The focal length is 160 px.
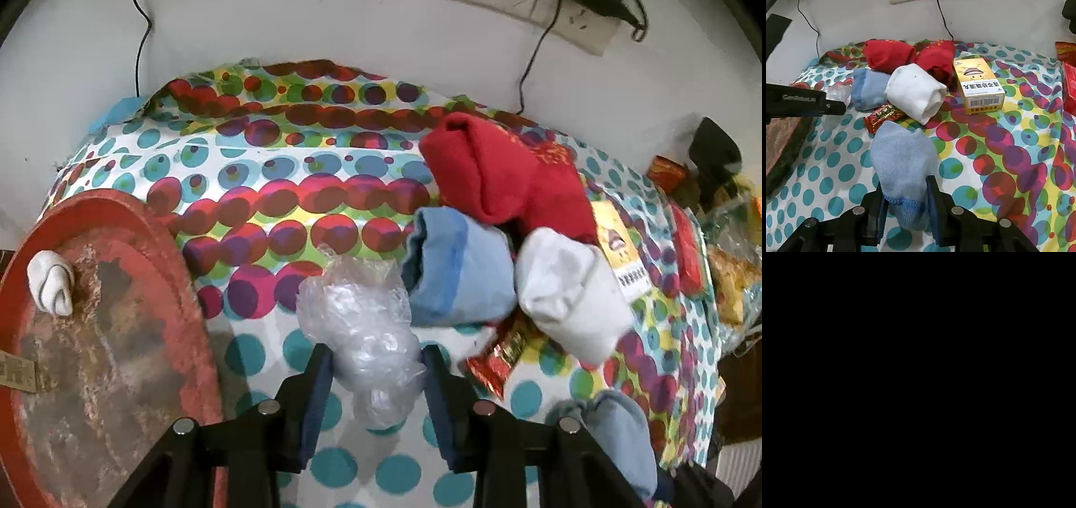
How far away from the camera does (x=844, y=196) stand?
15.7cm

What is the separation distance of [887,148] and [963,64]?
172 millimetres

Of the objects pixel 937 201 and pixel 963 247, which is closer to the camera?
pixel 963 247

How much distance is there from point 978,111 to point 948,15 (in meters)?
0.223

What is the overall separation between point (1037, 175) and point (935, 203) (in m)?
0.109

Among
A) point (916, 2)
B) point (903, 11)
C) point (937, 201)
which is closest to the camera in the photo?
point (937, 201)

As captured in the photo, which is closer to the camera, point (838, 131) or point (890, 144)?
point (890, 144)

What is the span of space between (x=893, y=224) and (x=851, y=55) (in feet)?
1.413

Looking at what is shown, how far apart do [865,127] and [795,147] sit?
13.3cm

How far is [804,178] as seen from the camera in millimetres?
181

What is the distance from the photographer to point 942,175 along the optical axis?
15.4 cm

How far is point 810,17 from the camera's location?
305mm

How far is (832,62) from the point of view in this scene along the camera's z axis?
0.408 metres

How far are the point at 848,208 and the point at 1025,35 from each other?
0.421 metres

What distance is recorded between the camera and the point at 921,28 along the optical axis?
1.023ft

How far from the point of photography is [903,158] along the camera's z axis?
0.340 feet

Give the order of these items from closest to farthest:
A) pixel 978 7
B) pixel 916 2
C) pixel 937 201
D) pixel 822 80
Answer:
pixel 937 201 → pixel 978 7 → pixel 916 2 → pixel 822 80

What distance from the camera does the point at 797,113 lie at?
10.6 centimetres

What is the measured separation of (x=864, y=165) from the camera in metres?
0.178

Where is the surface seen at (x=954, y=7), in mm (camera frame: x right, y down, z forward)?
(71, -236, 253)

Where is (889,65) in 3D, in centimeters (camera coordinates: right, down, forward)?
(-4.3, -8.7, 21.5)

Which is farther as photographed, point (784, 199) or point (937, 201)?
point (784, 199)

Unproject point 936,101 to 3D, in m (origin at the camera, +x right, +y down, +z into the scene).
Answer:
(0.016, -0.025, 0.169)
